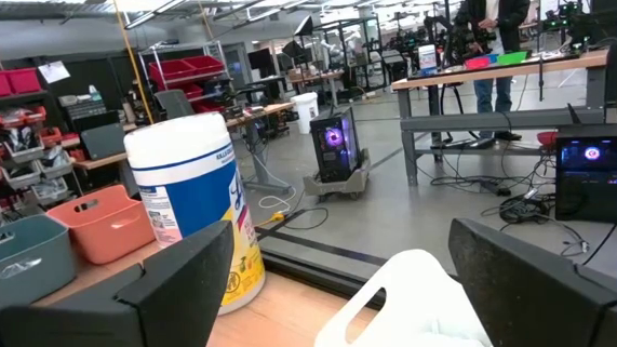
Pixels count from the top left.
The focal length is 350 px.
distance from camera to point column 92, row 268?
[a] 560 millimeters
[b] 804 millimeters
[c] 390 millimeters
[a] 560 millimeters
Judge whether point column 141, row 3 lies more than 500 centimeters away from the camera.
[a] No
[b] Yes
[a] No
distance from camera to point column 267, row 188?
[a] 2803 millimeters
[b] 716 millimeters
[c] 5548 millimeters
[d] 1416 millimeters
[a] 2803 millimeters
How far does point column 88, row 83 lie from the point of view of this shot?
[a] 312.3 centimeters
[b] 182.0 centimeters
[a] 312.3 centimeters
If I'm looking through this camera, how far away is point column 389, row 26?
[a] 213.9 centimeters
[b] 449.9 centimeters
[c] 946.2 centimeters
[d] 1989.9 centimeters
[b] 449.9 centimeters
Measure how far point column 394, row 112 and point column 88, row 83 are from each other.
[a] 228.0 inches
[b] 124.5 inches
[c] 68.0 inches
[b] 124.5 inches
